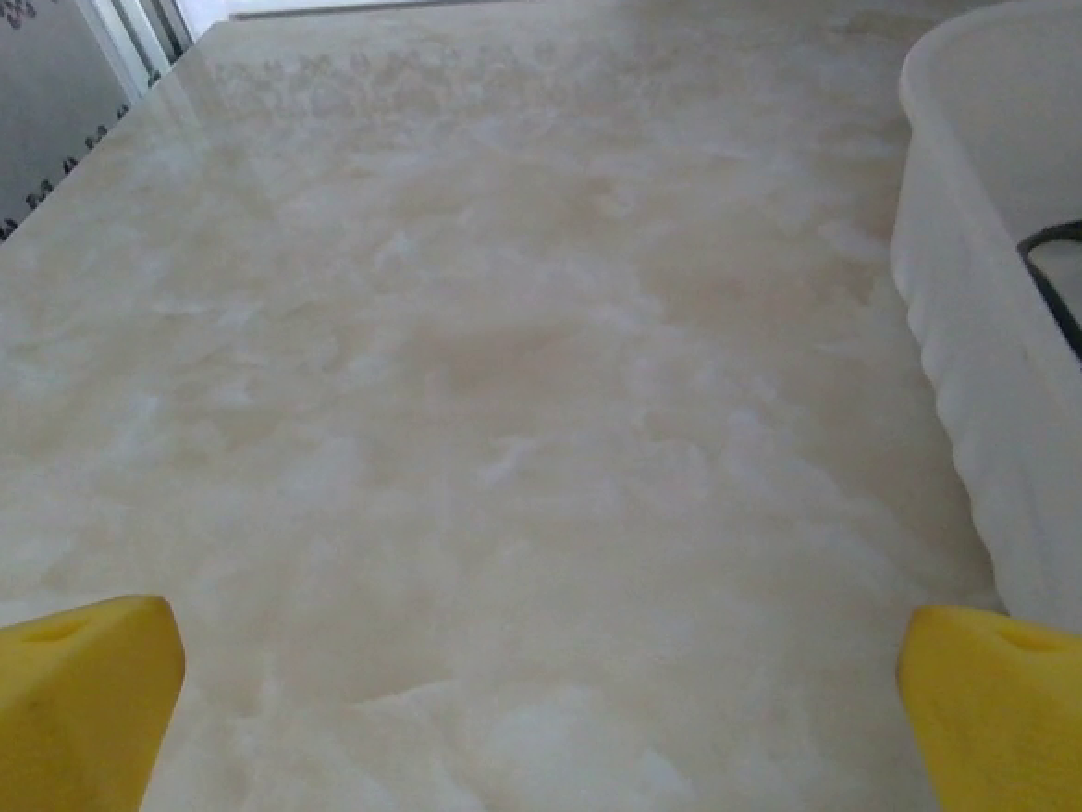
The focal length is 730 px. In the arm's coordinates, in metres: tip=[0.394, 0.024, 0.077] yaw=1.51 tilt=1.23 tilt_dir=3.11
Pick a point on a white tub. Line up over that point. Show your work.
White tub: pixel (1018, 91)
Where the gripper would land: (564, 782)
Offset right in the image ≈ 0.136 m
Offset up in the image ≈ 0.160 m
Image right, in the arm's axes = (cos(yaw), sin(yaw)) = (cos(1.51), sin(1.51)) = (0.061, 0.998)
Image up, in the arm's axes = (-sin(yaw), cos(yaw)) = (-0.998, 0.061)
Move = offset right × image right + offset up × image up = 0.136 × (0.061, 0.998) + 0.160 × (-0.998, 0.061) = (-0.151, 0.145) m
New position = tip + move = (0.394, 0.024) + (-0.151, 0.145) = (0.243, 0.169) m
Length of the move = √((-0.151)² + 0.145²) = 0.209 m
Already lined up (within 0.02 m)? 0.209 ≥ 0.02, so no
